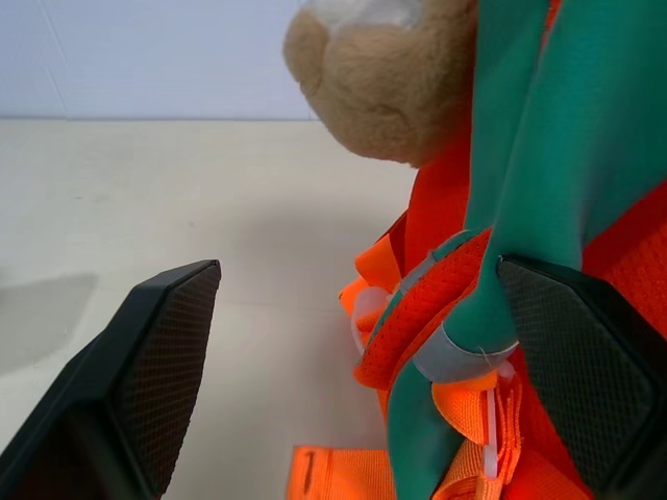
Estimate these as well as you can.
Question: does point (379, 254) sit closer to the lens than point (448, 50) does
[a] No [b] Yes
Answer: a

Question: Point (546, 304) and point (106, 436): which one is nearer to the camera?
[a] point (106, 436) [b] point (546, 304)
Answer: a

Question: Next, the distance between point (448, 50) and point (379, 254).
[a] 2 cm [b] 13 cm [c] 7 cm [d] 4 cm
Answer: b

Question: nearer the camera? point (163, 481) or point (89, 292)
[a] point (163, 481) [b] point (89, 292)
Answer: a

Question: How far is point (622, 388) from me, looking through this camera?
[a] 9 cm [b] 6 cm [c] 3 cm [d] 4 cm
Answer: b

